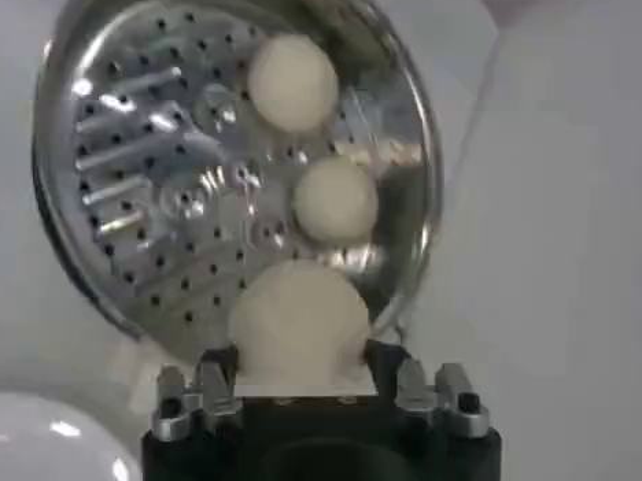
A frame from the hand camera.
point <375, 92> depth estimate:
15.4 in
point <132, 267> z distance from camera:
11.9 in
more distant: point <76, 128> or point <188, 108>:
point <188, 108>
Euclidean distance point <188, 108> to point <375, 92>:
6.3 in
real distance point <403, 121> to point <104, 410>:
15.1 in
distance camera to point <401, 77>:
14.5 in
point-to-point distance point <132, 267>–point <401, 77>:
10.1 in
point <104, 410> depth value:
16.2 in
